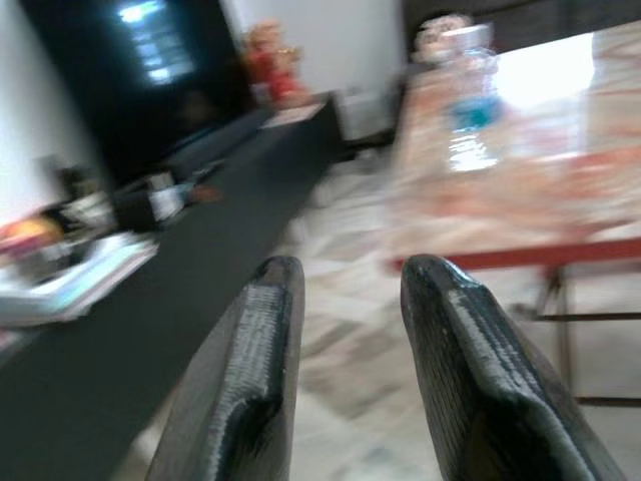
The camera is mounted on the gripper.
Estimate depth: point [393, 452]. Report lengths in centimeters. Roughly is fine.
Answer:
It's roughly 89cm from the lens.
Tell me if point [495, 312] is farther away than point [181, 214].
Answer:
Nope
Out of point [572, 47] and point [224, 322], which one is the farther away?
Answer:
My answer is point [572, 47].
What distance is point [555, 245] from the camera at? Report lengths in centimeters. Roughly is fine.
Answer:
Close to 30cm.
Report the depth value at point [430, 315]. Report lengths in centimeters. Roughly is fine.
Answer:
It's 8cm away.
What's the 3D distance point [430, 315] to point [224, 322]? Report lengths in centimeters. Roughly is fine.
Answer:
4cm or so.
